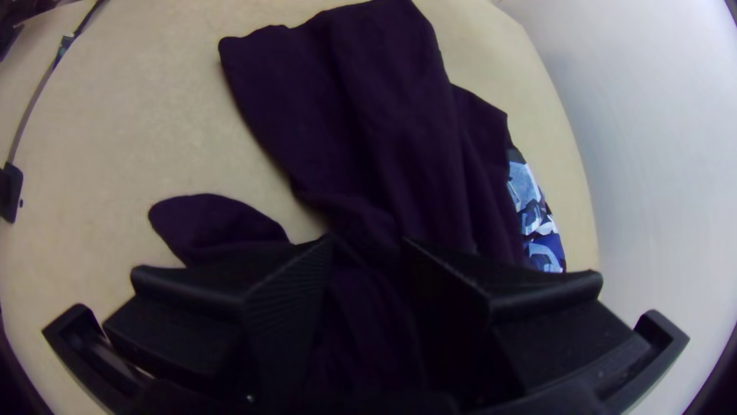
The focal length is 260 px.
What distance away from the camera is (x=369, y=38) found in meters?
0.170

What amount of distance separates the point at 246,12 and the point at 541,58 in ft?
2.522

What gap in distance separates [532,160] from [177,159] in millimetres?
361

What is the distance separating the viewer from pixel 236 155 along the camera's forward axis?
0.152m

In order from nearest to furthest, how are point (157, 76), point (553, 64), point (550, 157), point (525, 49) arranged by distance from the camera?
point (157, 76) → point (550, 157) → point (525, 49) → point (553, 64)

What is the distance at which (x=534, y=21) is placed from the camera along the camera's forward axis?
0.620m

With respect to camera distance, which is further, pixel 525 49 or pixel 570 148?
pixel 525 49

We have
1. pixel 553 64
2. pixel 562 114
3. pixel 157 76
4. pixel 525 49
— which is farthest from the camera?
pixel 553 64

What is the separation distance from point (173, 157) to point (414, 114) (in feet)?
0.509

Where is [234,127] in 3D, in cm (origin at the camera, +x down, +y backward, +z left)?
(-3.2, -15.7, 9.0)

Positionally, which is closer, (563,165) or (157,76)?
(157,76)

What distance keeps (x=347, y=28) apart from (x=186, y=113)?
0.130 meters

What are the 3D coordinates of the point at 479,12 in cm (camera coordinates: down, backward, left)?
(-32.9, -42.2, -22.1)

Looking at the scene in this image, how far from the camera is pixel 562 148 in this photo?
348 mm

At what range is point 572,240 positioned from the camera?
0.906 ft

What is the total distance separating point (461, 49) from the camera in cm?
31.3

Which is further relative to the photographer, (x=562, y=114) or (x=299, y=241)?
(x=562, y=114)

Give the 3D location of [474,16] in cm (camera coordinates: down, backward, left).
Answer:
(-29.8, -39.9, -19.7)

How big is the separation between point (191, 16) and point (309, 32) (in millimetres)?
124

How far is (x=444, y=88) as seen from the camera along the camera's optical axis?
158mm

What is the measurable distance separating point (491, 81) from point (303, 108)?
0.881 ft

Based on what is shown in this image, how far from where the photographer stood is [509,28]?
1.534 ft

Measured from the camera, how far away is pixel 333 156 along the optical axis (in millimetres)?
163
